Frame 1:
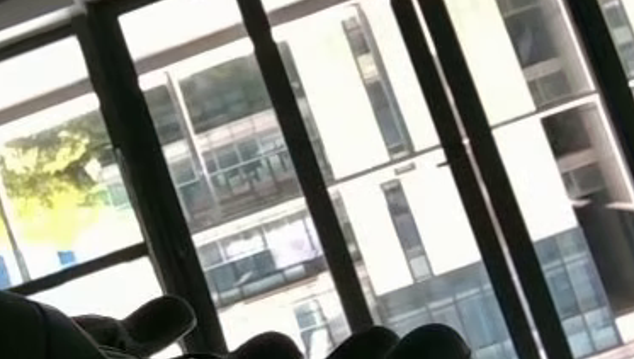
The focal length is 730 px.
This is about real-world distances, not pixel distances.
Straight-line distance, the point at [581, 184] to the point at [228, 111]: 1.2 m.
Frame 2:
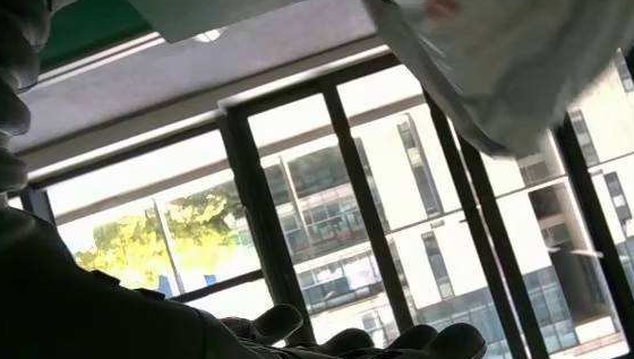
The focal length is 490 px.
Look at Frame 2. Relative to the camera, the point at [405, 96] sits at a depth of 2.5 m.
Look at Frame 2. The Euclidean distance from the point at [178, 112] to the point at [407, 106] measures 1.2 m.
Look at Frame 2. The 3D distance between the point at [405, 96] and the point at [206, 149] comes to 1.1 m.
